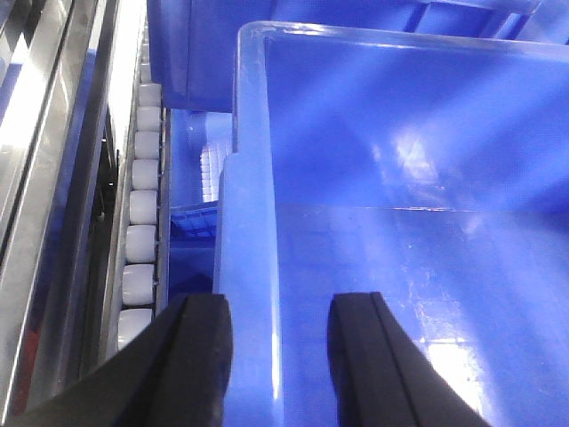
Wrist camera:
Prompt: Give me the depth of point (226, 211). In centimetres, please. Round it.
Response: 18

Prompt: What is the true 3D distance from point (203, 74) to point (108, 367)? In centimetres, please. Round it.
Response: 40

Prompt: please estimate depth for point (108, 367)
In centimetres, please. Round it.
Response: 8

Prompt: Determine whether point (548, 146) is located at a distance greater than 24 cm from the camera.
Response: Yes.

